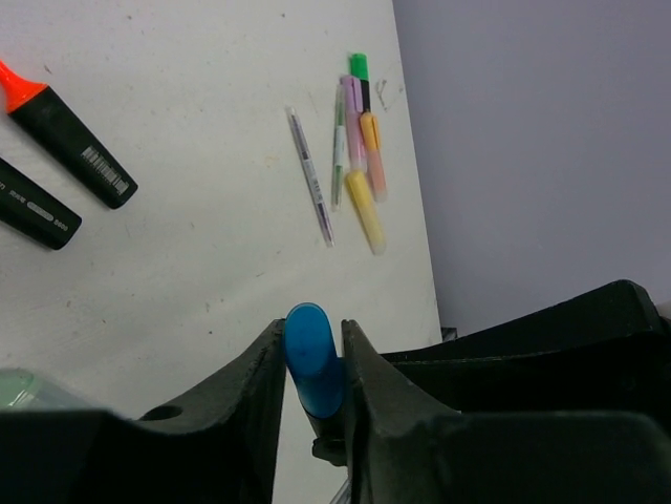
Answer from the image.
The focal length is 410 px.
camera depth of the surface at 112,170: 252 millimetres
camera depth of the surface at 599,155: 580 millimetres
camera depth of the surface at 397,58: 629 millimetres
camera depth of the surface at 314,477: 430 millimetres
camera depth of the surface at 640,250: 588 millimetres
